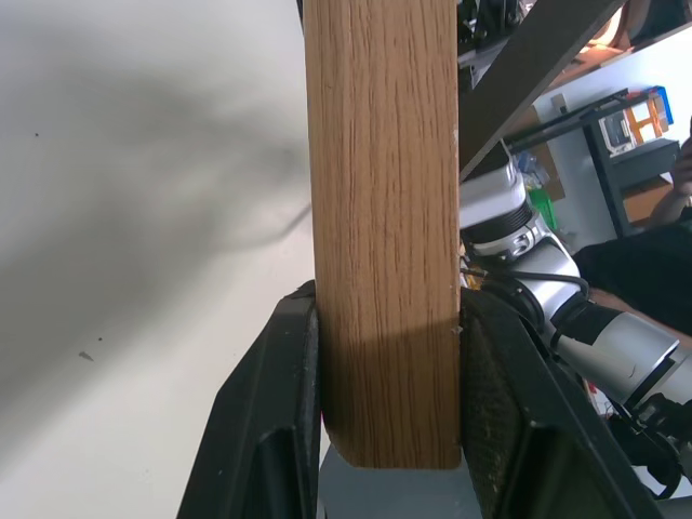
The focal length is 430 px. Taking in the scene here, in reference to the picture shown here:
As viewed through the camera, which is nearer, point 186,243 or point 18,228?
point 18,228

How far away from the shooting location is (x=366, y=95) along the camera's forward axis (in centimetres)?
8.3

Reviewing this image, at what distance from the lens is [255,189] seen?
0.346 meters

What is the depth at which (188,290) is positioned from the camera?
0.257m

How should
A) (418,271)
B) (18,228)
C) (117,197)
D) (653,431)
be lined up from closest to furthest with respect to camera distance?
(418,271)
(18,228)
(117,197)
(653,431)

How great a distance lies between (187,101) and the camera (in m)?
0.309

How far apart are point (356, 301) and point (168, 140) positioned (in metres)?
0.248

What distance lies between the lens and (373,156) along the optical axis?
83 mm

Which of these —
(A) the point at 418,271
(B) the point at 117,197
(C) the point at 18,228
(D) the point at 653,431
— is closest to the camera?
(A) the point at 418,271

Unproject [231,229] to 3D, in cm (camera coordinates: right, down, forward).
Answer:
(-8.2, -2.4, 30.7)

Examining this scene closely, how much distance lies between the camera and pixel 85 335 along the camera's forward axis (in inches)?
7.77

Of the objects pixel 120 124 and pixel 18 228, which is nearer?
pixel 18 228

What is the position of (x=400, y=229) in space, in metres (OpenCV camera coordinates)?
(0.011, -0.006, 0.083)

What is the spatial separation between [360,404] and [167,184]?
0.757 feet

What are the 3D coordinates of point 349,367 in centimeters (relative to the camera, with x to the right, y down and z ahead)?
(0.1, 2.0, 8.4)

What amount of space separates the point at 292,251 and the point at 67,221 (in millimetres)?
182

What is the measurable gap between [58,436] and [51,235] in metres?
0.090

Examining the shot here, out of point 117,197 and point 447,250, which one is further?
point 117,197

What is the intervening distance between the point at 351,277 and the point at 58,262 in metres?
0.177

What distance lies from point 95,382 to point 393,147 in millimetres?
184

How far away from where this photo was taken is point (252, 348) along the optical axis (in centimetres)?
7.5

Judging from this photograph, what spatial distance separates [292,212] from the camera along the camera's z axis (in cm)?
38.2

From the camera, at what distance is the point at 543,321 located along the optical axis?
1.224 ft
